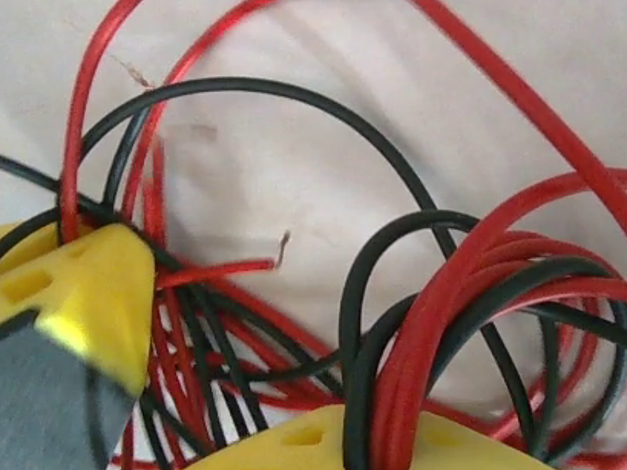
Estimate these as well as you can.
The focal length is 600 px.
Looking through the camera, the point at x=215, y=101 is about 6.4 inches away.
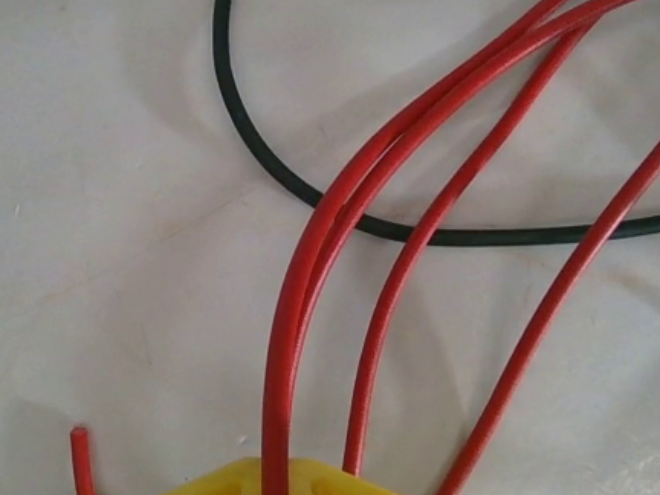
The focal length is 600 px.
Looking through the camera, the point at x=637, y=396 is about 4.5 inches away.
